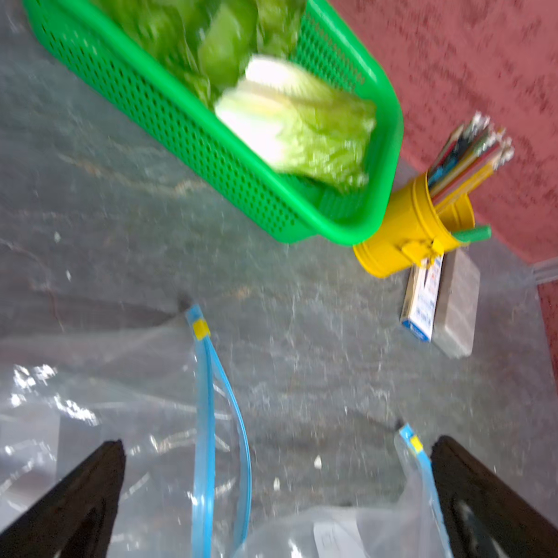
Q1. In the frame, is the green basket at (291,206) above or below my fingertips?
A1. Above.

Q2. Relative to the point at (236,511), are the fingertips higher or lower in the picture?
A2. Higher.

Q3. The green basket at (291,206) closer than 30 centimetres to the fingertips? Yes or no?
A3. Yes.

